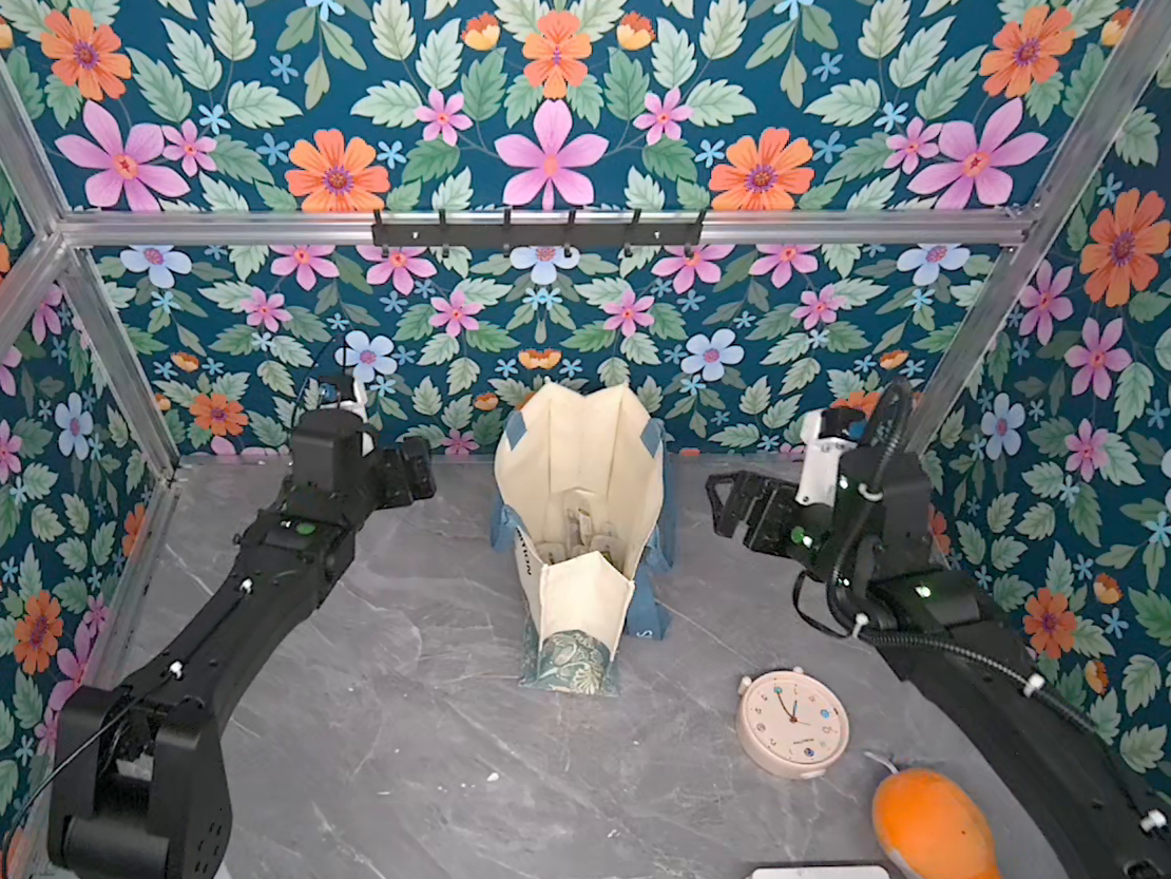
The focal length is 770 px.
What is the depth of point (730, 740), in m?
0.939
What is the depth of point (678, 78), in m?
0.825
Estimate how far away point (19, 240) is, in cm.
91.0
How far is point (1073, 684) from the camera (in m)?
0.927
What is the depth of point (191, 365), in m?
1.136
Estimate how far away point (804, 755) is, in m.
0.895
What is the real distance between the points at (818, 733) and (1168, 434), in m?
0.472
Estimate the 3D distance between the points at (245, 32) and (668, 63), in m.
0.441
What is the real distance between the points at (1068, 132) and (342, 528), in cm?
92.1
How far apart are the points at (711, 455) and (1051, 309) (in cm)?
48.5
